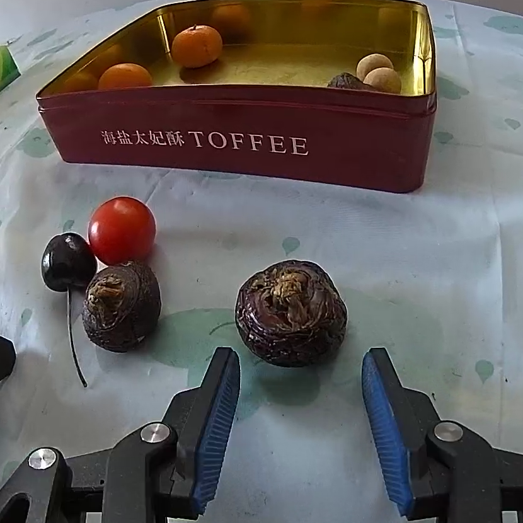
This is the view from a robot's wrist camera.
Camera-to-wrinkled dark brown passion fruit seen at 289,308 range, in cm? Number only. 11.8
What gripper opening do I need for the wrinkled dark brown passion fruit seen at 289,308, in cm? Number only. 3.4
